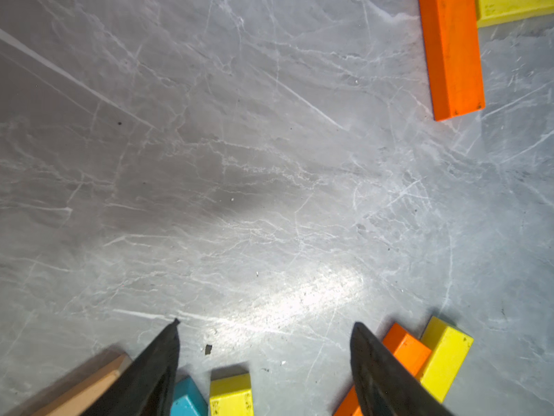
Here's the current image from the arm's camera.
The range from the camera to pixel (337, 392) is 19.2 centimeters.
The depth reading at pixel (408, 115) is 17.4 centimeters.
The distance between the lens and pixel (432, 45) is 16.4 centimeters.
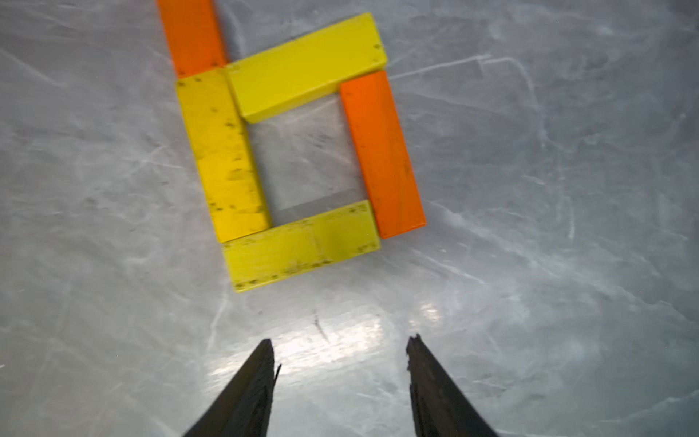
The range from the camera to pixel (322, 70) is 14.2 centimeters.
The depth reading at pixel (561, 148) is 16.4 centimeters.
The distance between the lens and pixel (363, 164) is 14.5 centimeters.
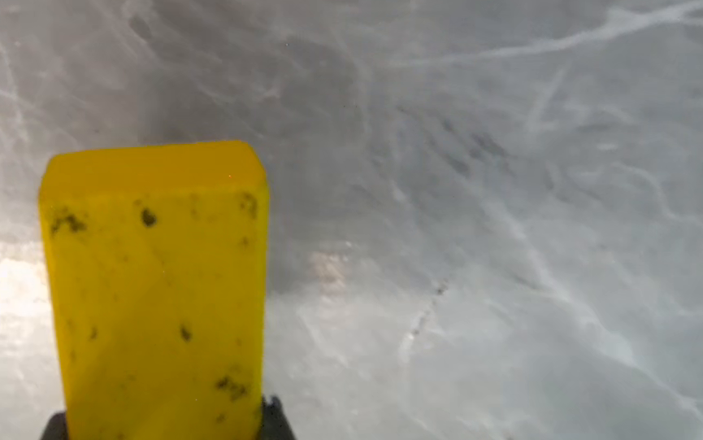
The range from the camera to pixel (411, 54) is 10.9 centimeters.
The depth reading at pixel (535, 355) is 14.7 centimeters.
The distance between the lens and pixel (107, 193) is 6.4 centimeters.
